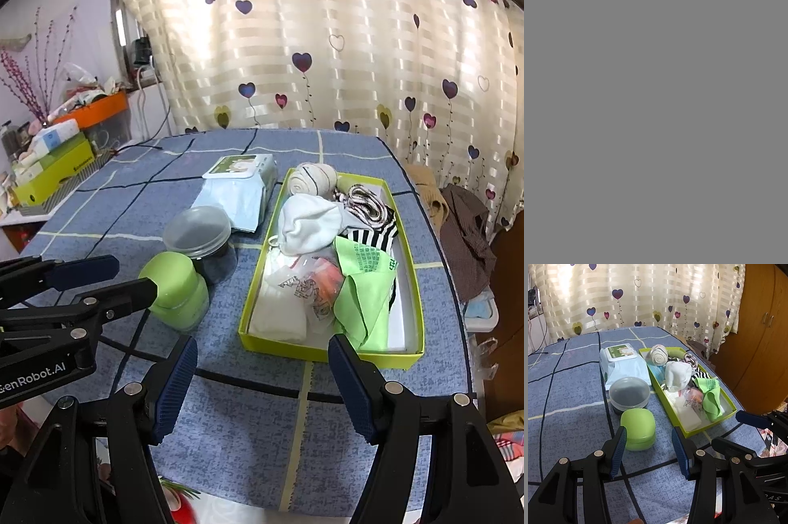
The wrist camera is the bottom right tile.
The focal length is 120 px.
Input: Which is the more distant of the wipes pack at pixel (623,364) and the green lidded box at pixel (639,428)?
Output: The wipes pack.
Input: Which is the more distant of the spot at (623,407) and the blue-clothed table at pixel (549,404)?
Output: The blue-clothed table at pixel (549,404).
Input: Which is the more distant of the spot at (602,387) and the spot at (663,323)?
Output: The spot at (663,323).
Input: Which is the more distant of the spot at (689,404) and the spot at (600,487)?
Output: The spot at (689,404).
